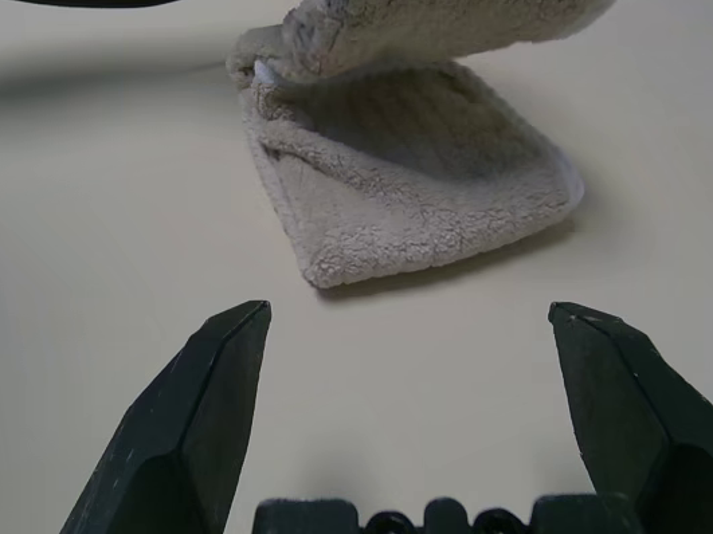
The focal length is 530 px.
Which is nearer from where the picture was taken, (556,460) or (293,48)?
(556,460)

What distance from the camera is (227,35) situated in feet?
1.20

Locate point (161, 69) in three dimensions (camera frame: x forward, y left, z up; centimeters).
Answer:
(32.7, 12.1, 12.3)

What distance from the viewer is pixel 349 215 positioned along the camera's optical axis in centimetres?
23.9

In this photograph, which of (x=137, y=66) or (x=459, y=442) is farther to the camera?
(x=137, y=66)

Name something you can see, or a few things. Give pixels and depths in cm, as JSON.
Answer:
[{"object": "towel", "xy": [429, 183], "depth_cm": 25.0}]

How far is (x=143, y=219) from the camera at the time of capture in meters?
0.23

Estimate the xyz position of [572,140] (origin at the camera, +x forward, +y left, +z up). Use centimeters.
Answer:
(31.8, -13.0, 7.6)

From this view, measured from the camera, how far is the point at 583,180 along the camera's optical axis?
0.952ft

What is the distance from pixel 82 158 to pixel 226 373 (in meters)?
0.21

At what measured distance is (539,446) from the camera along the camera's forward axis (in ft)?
0.58

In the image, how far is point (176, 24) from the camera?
0.37 metres

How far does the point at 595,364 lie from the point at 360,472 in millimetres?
91

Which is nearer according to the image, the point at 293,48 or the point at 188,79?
the point at 293,48

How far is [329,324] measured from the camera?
20.4 cm

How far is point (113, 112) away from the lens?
289mm

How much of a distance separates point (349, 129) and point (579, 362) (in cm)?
19.5

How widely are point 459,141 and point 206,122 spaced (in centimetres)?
13.8
